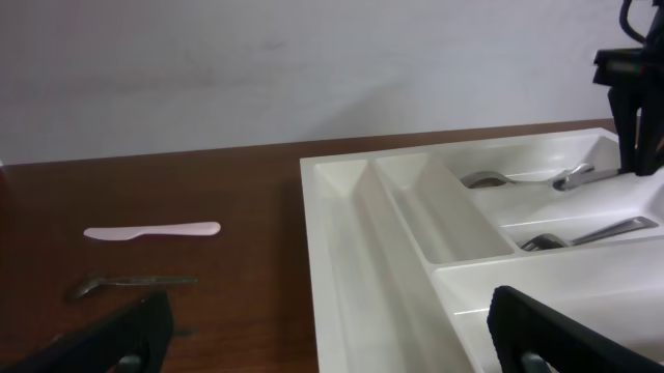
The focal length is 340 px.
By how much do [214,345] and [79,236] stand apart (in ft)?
0.853

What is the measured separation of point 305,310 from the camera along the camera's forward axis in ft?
0.976

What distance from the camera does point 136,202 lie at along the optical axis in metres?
0.467

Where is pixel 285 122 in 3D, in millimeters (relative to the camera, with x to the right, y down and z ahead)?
(-82, -113, 591)

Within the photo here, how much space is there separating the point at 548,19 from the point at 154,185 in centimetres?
67.9

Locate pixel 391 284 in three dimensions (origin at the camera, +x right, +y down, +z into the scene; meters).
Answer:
(0.056, 0.093, 0.320)

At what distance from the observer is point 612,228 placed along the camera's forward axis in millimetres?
365

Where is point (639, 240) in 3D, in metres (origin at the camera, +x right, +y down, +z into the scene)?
(0.257, 0.045, 0.279)

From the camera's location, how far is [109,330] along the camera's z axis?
0.229 feet

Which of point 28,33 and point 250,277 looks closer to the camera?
point 250,277

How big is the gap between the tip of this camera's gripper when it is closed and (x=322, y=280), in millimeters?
171

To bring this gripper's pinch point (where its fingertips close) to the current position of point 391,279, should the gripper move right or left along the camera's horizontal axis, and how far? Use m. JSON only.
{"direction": "right", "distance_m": 0.058}

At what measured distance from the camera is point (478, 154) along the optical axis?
1.485 ft

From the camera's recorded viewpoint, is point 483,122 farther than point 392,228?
Yes

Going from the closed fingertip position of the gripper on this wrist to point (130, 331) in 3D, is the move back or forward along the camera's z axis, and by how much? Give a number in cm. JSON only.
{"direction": "back", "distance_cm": 1.9}

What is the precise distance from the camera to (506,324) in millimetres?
87

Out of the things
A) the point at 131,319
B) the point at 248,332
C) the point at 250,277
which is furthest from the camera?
the point at 250,277

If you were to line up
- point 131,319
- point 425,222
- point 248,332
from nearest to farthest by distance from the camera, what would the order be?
point 131,319 → point 248,332 → point 425,222

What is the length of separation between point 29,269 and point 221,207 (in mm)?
209

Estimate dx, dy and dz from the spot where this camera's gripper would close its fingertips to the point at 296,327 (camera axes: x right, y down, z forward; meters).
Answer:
(-0.030, 0.085, 0.187)

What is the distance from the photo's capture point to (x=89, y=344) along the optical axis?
0.212 ft

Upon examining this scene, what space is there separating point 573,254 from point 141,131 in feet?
2.058

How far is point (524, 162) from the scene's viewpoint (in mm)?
463

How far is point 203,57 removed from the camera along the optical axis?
1.739 feet

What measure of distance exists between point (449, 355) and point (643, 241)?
19.8cm

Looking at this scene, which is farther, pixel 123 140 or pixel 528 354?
pixel 123 140

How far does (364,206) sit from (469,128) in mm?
317
